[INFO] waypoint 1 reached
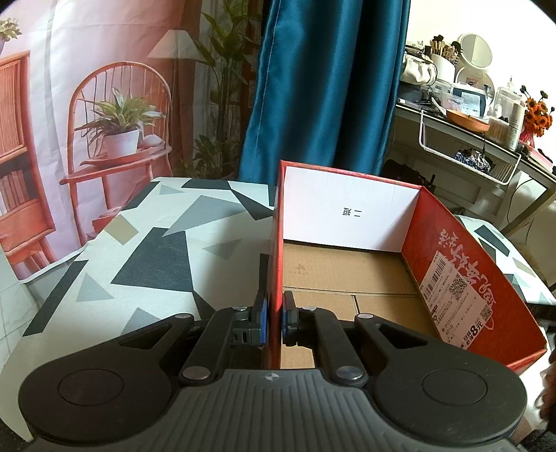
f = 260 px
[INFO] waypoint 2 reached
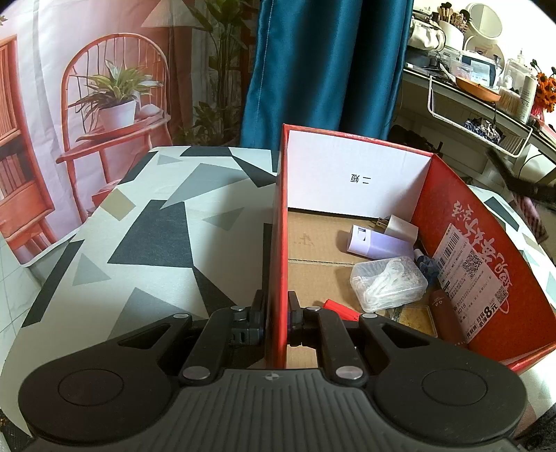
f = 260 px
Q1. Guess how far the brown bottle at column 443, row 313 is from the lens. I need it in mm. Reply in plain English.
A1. Measured from the camera, the brown bottle at column 443, row 313 is 239 mm away.

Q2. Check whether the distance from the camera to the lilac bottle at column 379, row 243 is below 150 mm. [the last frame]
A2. No

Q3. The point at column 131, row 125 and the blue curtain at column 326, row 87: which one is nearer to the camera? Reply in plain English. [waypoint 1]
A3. Of the point at column 131, row 125 and the blue curtain at column 326, row 87, the camera is closer to the blue curtain at column 326, row 87.

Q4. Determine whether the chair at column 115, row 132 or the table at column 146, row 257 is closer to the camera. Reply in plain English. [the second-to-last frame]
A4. Of the chair at column 115, row 132 and the table at column 146, row 257, nearest the camera position is the table.

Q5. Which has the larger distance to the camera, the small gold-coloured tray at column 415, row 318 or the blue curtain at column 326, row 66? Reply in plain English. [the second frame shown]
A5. Ranking the small gold-coloured tray at column 415, row 318 and the blue curtain at column 326, row 66 by depth, the farther comes out as the blue curtain.

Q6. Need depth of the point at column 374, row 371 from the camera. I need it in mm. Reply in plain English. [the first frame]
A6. The camera sees the point at column 374, row 371 at a depth of 69 mm.

